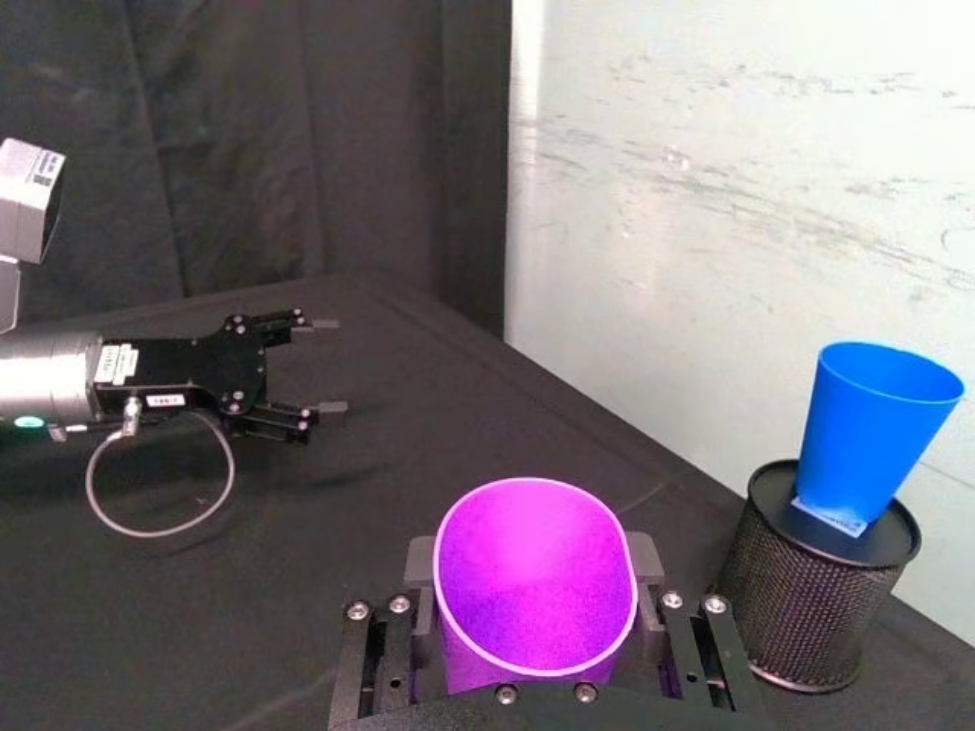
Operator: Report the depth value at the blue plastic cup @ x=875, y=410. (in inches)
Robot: 10.9 inches
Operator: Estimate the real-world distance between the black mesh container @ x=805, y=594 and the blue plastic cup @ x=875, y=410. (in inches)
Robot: 4.0 inches
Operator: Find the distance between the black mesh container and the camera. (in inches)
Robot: 12.0 inches
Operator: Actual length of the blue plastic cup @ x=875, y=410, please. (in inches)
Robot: 3.6 inches
